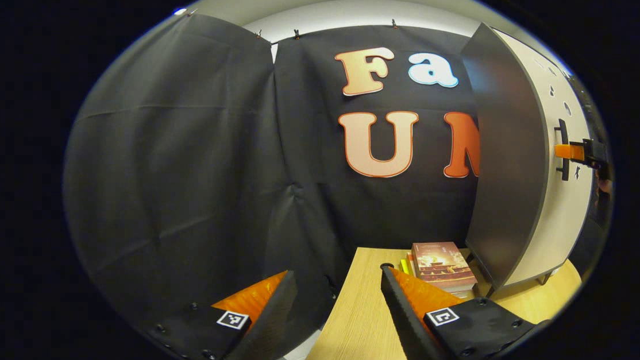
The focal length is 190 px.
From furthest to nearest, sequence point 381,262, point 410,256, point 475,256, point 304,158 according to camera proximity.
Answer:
point 304,158 > point 381,262 > point 410,256 > point 475,256

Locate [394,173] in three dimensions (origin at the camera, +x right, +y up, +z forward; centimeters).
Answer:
(31.2, 3.3, 73.9)

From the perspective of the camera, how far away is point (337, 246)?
3.104 feet

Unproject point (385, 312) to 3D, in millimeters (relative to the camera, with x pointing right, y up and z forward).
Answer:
(183, -447, 388)

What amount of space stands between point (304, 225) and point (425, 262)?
0.57 meters

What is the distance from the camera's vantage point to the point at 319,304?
2.886ft

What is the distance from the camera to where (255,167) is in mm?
692

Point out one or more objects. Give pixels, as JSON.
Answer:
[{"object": "tall cabinet", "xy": [508, 153]}, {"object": "handle", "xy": [563, 132]}, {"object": "wooden table", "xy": [359, 331]}]

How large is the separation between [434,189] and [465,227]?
274 mm

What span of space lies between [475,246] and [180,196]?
94.6 centimetres

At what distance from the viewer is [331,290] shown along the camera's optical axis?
0.99 m

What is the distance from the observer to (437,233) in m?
0.69

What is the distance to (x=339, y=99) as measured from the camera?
767 mm

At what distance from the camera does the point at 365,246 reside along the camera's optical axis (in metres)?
0.87

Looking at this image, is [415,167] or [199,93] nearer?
[199,93]

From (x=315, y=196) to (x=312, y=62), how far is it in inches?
30.17

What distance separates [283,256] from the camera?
766 mm

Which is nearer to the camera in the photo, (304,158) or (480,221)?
(480,221)
